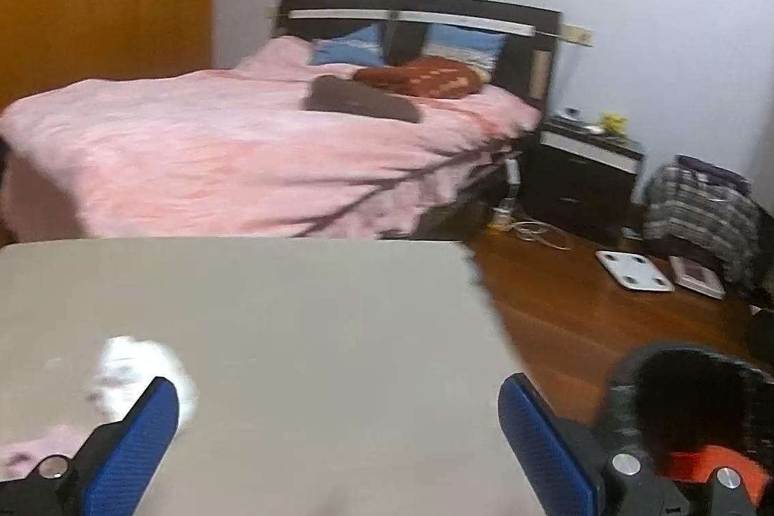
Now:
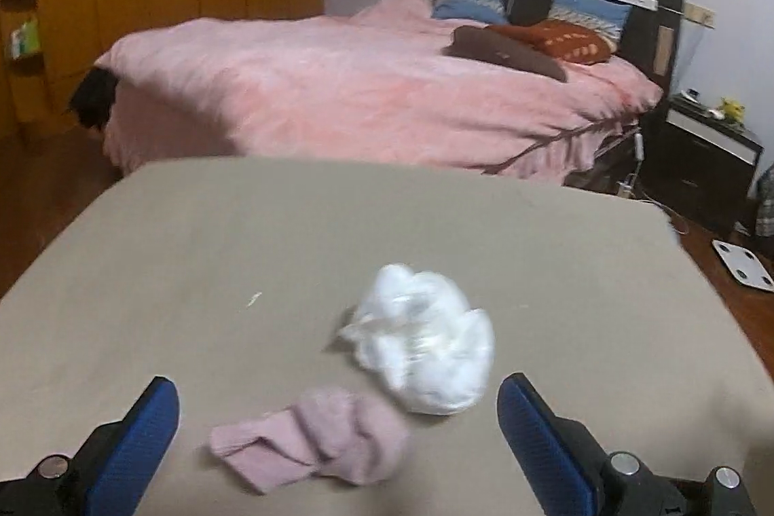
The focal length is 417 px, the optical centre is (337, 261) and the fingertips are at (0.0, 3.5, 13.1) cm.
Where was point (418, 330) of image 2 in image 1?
[126, 384]
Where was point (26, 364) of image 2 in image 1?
out of view
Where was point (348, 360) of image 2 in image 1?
[95, 406]
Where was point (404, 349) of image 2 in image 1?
[122, 397]
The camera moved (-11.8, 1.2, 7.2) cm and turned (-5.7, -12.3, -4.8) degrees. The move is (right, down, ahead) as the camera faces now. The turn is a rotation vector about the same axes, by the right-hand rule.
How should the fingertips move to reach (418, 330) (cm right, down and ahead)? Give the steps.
In image 1: (126, 384)
Lens distortion: too large to triangulate
Depth ≈ 17.9 cm
Right of the camera = (x − centre x) × depth ÷ focal length = (418 − 337) × 17.9 ÷ 417 = 3.5 cm
Down from the camera = (y − centre y) × depth ÷ focal length = (330 − 261) × 17.9 ÷ 417 = 3.0 cm
From the fingertips = (right, down, depth) − fingertips = (3.5, 3.0, 17.9) − (0.0, 3.5, 13.1) = (3.5, -0.5, 4.8) cm
Is that point where the fingertips would close? no
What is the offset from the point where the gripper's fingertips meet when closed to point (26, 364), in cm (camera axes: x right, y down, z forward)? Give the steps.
In image 1: out of view, so can't triangulate
Depth ≈ 19.1 cm
Right of the camera ≈ -18.5 cm
Down from the camera ≈ 6.1 cm
From the fingertips = (right, down, depth) − fingertips = (-18.5, 6.1, 19.1) − (0.0, 3.5, 13.1) = (-18.5, 2.6, 6.0) cm
Is that point where the fingertips would close? no
